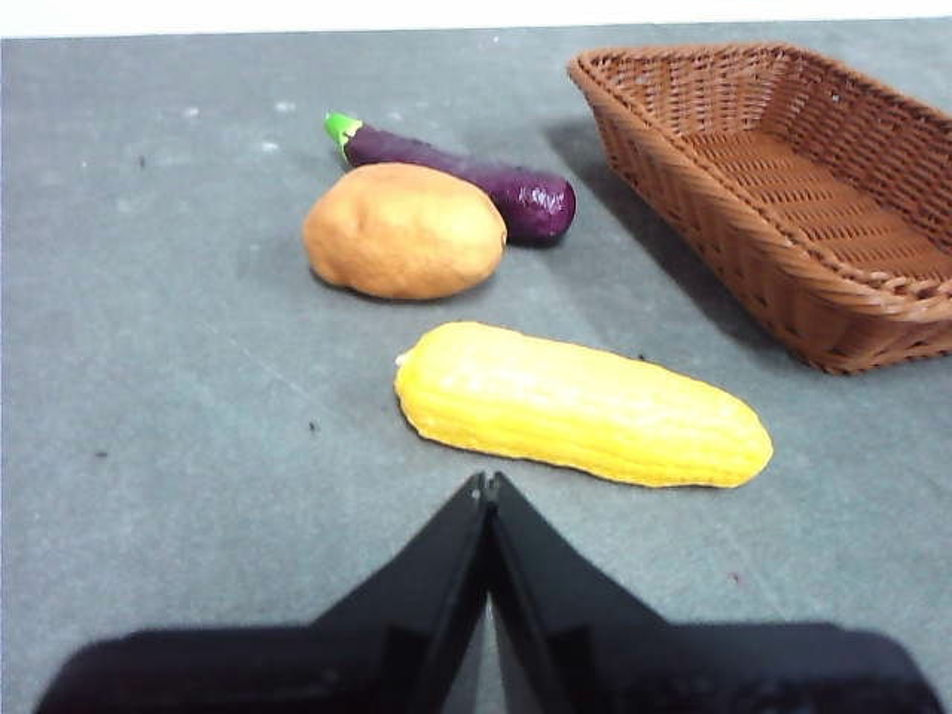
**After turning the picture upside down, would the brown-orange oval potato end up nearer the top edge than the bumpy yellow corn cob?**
no

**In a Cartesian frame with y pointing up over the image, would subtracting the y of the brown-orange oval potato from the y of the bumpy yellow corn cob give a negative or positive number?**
negative

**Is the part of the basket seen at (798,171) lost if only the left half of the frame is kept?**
yes

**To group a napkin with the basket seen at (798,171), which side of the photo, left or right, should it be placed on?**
right

